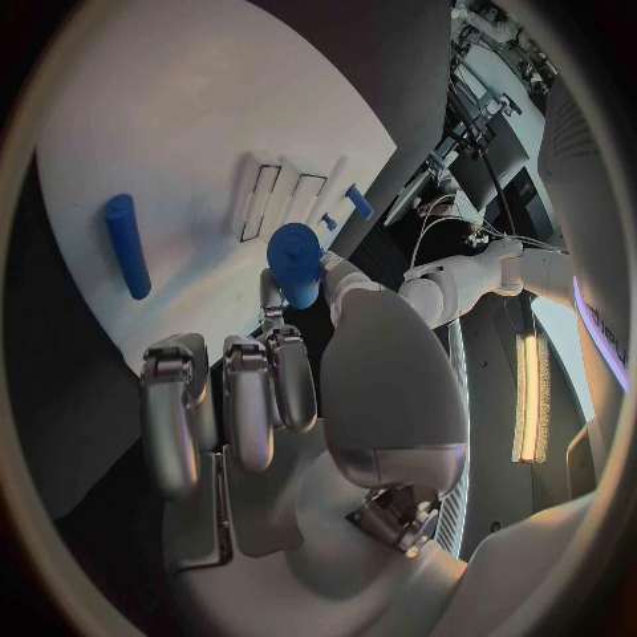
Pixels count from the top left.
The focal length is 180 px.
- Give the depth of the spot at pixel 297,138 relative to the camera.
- 10.7 cm.
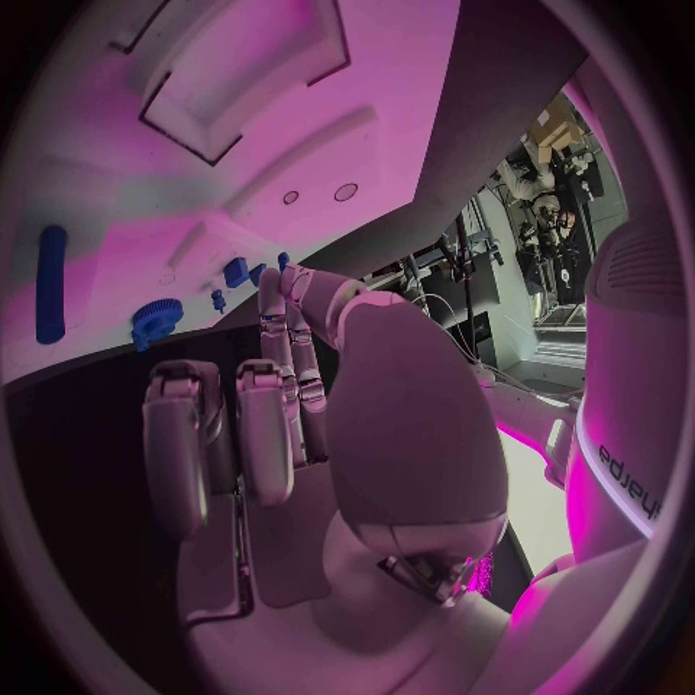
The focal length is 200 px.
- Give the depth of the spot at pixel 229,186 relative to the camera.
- 9.4 cm.
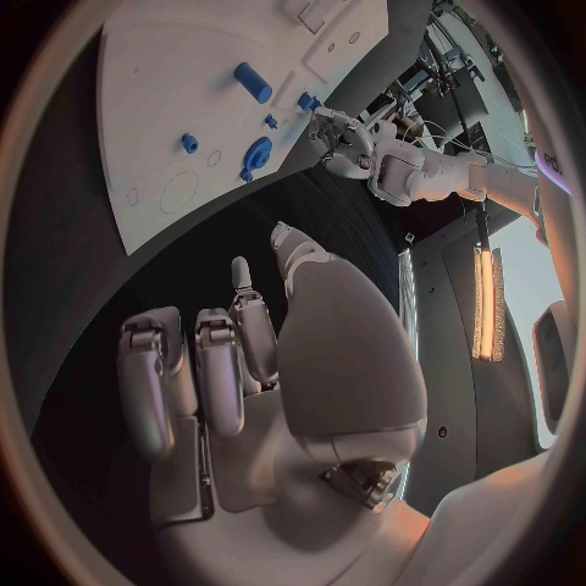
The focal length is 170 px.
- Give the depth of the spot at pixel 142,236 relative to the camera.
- 16.8 cm.
